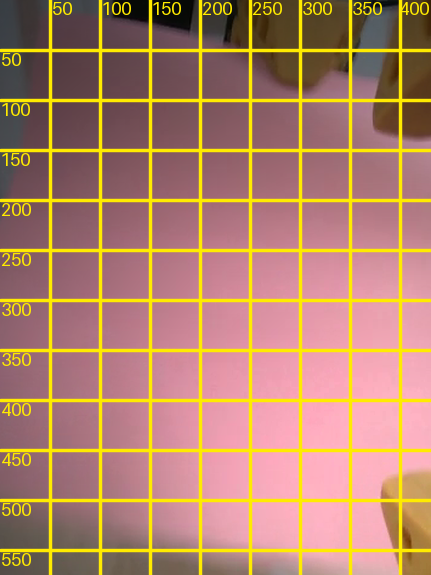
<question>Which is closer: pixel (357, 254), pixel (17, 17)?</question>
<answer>pixel (357, 254)</answer>
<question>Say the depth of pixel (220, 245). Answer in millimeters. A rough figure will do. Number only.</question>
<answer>164</answer>
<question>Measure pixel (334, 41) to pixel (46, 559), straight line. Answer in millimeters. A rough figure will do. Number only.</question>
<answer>238</answer>
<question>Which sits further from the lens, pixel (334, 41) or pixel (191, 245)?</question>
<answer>pixel (334, 41)</answer>
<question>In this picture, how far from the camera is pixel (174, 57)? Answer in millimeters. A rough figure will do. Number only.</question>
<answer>175</answer>
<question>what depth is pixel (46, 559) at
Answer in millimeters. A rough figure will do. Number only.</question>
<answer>185</answer>
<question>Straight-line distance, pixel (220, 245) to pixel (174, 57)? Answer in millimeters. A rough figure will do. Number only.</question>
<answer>72</answer>
